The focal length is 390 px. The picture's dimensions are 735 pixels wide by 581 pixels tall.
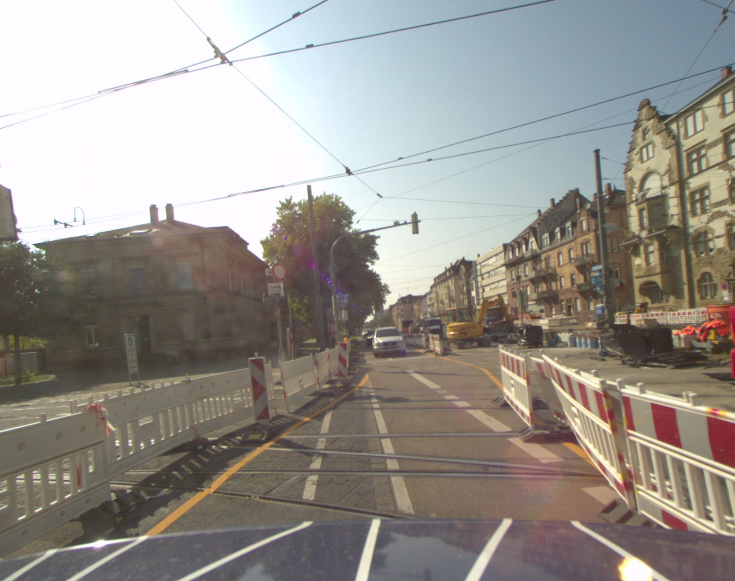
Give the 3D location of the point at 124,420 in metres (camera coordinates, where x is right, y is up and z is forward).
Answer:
(-2.97, -1.59, 4.67)

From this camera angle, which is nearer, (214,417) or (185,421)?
(185,421)

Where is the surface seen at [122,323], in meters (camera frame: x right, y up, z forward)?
(-18.53, -2.58, 29.61)

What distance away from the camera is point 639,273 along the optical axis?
132 ft

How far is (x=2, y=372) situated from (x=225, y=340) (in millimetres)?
16136

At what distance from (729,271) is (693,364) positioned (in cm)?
2862

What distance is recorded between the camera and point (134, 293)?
30094mm

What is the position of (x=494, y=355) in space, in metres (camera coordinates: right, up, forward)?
(7.12, -3.67, 21.34)

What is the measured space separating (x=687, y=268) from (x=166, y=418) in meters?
43.2

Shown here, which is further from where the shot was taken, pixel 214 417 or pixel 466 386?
pixel 466 386

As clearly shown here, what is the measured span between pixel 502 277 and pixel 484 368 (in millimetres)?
66603

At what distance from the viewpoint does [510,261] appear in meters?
74.0

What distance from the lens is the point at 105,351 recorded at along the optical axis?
1158 inches

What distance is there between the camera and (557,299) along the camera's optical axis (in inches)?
2258

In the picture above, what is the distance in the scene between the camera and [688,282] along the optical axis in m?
34.5

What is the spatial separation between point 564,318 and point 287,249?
36.4m

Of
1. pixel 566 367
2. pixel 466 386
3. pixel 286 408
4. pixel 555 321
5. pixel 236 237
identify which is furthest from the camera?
pixel 555 321

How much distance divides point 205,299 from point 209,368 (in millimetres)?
8015

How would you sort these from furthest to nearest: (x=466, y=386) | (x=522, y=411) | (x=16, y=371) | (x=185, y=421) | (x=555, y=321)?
(x=555, y=321)
(x=16, y=371)
(x=466, y=386)
(x=185, y=421)
(x=522, y=411)

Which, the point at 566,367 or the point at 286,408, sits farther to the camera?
the point at 566,367

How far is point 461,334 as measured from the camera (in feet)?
76.0

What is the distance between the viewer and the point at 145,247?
30.3m

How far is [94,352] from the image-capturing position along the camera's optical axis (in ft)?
96.3
